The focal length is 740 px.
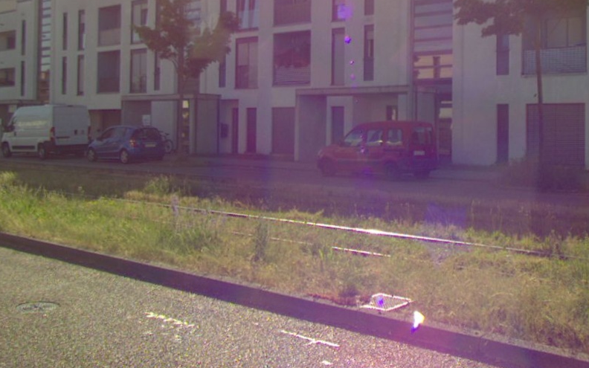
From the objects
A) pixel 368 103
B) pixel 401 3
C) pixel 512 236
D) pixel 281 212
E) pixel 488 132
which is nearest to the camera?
pixel 512 236

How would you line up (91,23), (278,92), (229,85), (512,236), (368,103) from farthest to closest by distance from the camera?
(91,23), (229,85), (278,92), (368,103), (512,236)

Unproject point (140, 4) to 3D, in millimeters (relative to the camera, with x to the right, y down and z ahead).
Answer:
(-8856, -10076, 42943)

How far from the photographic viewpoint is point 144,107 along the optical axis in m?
39.7

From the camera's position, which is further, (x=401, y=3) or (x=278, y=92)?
(x=278, y=92)

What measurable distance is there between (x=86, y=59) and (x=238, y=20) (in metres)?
13.9

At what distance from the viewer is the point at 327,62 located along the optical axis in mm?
33127

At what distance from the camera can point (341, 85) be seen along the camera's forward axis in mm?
32781

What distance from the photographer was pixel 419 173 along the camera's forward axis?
22.0 metres

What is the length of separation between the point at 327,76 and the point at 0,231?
2489cm

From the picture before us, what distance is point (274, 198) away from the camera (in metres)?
15.5

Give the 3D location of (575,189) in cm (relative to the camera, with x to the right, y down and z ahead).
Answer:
(693, 14, 1790)

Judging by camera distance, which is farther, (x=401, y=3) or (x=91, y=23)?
(x=91, y=23)

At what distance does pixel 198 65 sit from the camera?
29.1 metres

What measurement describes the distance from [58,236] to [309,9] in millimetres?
26570

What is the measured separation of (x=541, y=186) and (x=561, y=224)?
742 centimetres

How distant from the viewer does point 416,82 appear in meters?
30.0

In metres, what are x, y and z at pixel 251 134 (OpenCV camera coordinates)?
(-2.08, -2.41, 36.92)

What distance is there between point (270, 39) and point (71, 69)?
18.1m

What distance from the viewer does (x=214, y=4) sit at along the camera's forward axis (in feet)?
126

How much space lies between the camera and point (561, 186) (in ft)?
59.6

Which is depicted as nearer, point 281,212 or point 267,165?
point 281,212

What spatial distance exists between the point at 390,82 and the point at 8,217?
2240cm
